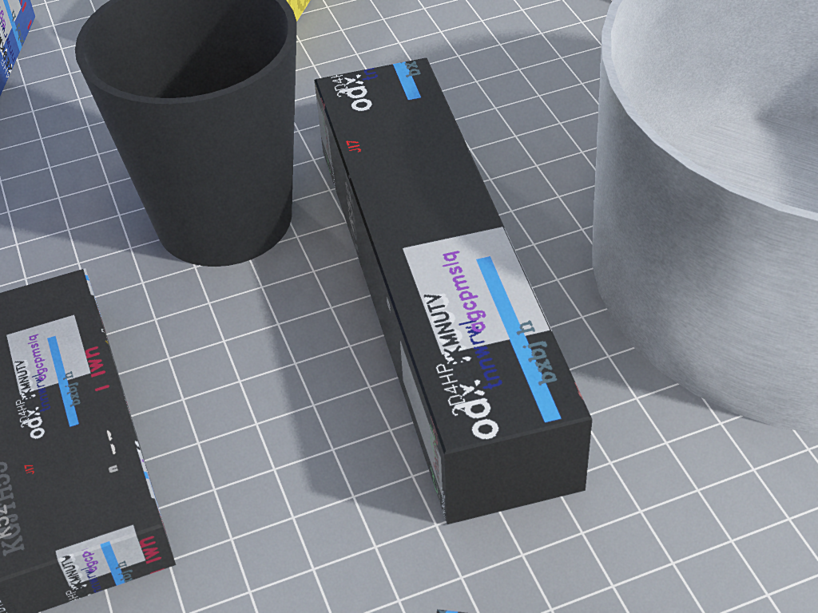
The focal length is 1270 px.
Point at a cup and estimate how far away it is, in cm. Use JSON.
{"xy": [204, 143], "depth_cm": 43.3}
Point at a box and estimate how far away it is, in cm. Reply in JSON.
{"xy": [451, 297], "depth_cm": 41.8}
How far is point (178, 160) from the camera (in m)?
0.439
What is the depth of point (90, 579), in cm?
38.6
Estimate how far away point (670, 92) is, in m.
0.499
